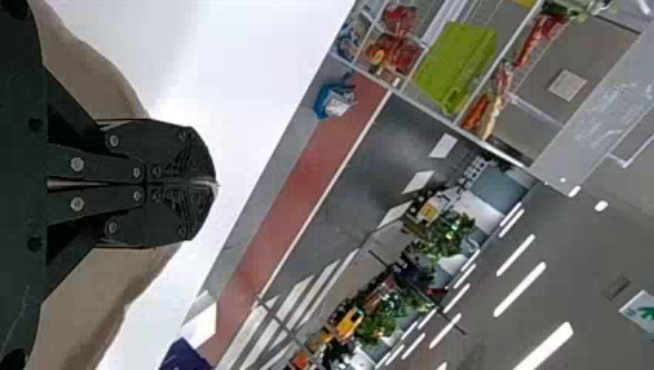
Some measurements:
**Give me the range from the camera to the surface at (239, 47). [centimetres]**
46.7 centimetres, roughly.

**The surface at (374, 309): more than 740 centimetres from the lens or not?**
Yes

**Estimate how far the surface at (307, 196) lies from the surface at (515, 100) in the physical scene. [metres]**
It comes to 2.024 metres.

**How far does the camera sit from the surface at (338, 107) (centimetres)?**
Looks like 224.1 centimetres.

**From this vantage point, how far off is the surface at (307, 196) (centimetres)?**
Estimated at 325.0 centimetres.

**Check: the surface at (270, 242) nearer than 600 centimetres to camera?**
Yes

